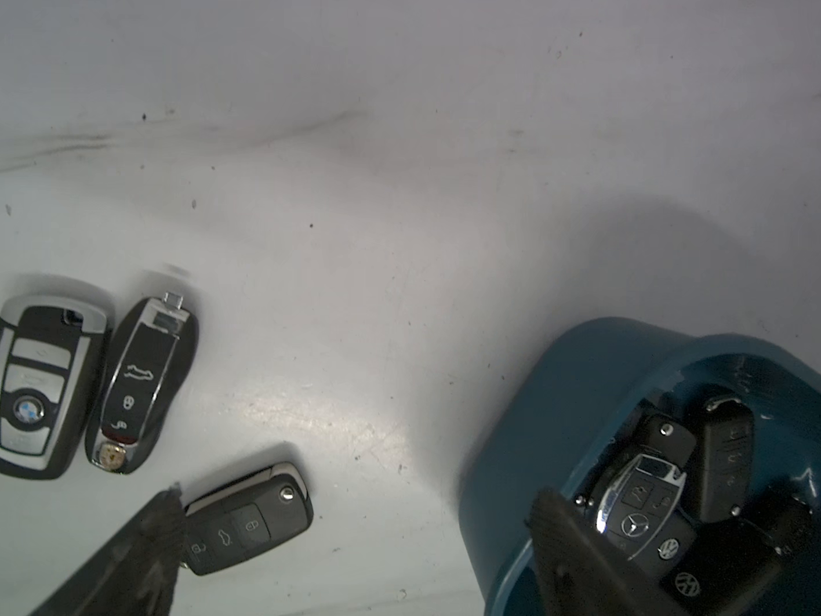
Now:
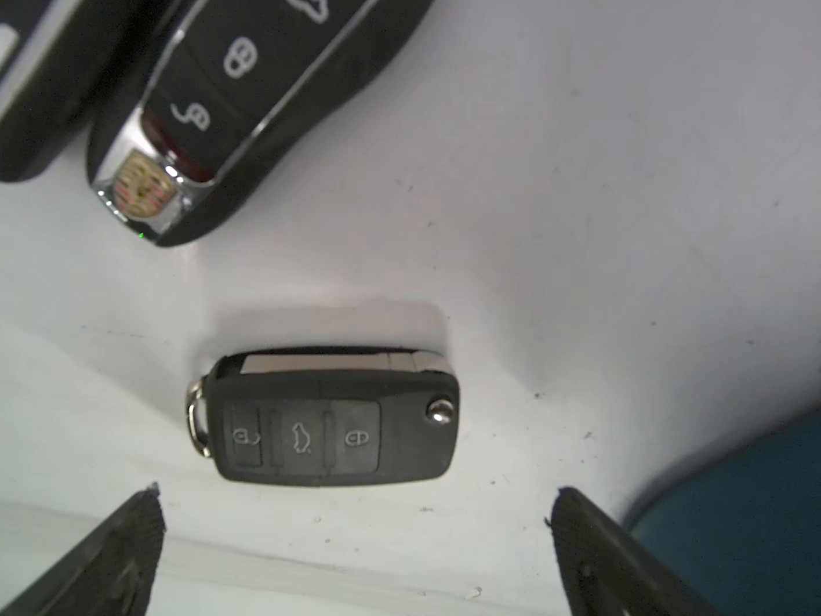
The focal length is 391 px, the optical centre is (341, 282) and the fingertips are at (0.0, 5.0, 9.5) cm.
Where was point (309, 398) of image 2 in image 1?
[219, 515]
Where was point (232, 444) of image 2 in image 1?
[194, 554]
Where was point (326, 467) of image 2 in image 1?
[243, 547]
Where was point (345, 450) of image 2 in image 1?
[249, 534]
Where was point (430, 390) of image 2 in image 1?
[278, 485]
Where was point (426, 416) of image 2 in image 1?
[281, 499]
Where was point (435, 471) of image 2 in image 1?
[302, 526]
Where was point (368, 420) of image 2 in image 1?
[253, 514]
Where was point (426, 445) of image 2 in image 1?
[289, 513]
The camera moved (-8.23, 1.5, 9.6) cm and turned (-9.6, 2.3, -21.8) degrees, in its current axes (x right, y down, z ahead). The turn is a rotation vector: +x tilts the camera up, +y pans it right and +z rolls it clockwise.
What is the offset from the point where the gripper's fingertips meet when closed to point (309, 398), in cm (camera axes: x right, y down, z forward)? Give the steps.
Match in image 1: (219, 515)
Lens distortion: small
Without the rotation = (219, 515) rotated by (9.6, -2.3, 21.8) degrees = (149, 379)
Disparity in x = 149 − 309 = -160 px
Pixels from centre = 149 − 341 = -192 px
Depth = (focal length × move right − pixels from centre × move ahead) ÷ disparity = (391 × (-8.23) − (-192) × 9.6) ÷ (-160) = (-3217.93 − (-1843.2)) ÷ (-160) = -1374.73 ÷ (-160) = 8.6 cm
Right of the camera ≈ -0.7 cm
Down from the camera ≈ 2.4 cm
From the fingertips = (right, down, depth) − fingertips = (-0.7, 2.4, 8.6) − (0.0, 5.0, 9.5) = (-0.7, -2.6, -0.9) cm
If I closed now, would that point be between the fingertips? no
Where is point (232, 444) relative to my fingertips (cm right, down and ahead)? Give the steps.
Match in image 1: (194, 554)
Lens distortion: small
Without the rotation = (194, 554) rotated by (9.6, -2.3, 21.8) degrees = (115, 402)
Disparity in x = 115 − 232 = -117 px
Pixels from centre = 115 − 341 = -226 px
Depth = (focal length × move right − pixels from centre × move ahead) ÷ disparity = (391 × (-8.23) − (-226) × 9.6) ÷ (-117) = (-3217.93 − (-2169.6)) ÷ (-117) = -1048.33 ÷ (-117) = 9.0 cm
Right of the camera ≈ -2.5 cm
Down from the camera ≈ 3.5 cm
From the fingertips = (right, down, depth) − fingertips = (-2.5, 3.5, 9.0) − (0.0, 5.0, 9.5) = (-2.5, -1.5, -0.5) cm
If I closed now, would that point be between the fingertips? maybe
